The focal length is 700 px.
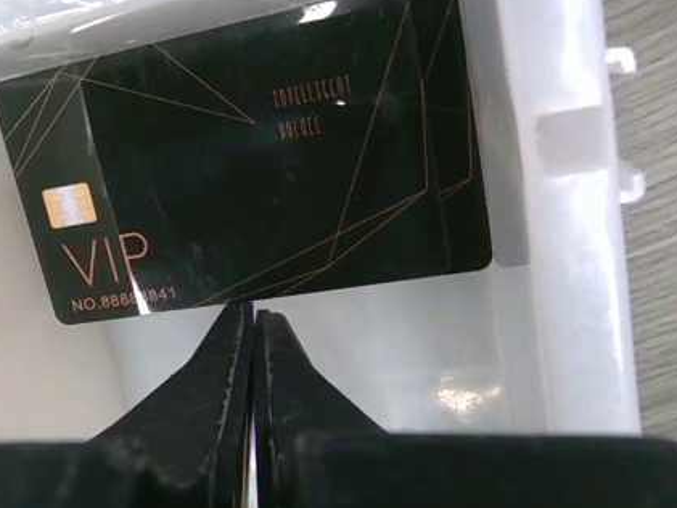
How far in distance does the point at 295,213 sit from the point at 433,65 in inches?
1.41

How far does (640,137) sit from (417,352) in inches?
2.70

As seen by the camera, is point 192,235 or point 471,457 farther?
point 192,235

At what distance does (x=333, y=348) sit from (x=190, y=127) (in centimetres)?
7.1

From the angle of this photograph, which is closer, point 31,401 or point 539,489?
point 539,489

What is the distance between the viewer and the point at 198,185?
130 mm

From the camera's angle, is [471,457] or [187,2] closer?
[471,457]

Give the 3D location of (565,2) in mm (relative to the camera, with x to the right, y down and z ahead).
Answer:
(24, -27, 76)

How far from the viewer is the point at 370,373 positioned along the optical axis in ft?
0.575

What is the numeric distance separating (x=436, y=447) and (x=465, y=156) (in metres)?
0.095

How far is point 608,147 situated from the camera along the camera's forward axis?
8.1 centimetres

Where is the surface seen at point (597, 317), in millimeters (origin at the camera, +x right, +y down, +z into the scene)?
(30, 8, 86)

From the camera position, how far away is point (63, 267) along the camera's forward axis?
13.9 centimetres

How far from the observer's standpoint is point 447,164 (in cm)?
12.5

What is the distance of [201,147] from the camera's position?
0.421 feet

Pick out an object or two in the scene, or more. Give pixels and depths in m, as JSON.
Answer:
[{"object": "white tray", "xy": [560, 53], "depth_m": 0.078}, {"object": "black VIP card", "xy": [254, 150], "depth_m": 0.127}]

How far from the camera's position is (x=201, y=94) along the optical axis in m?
0.125

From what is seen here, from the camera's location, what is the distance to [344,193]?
0.420 feet
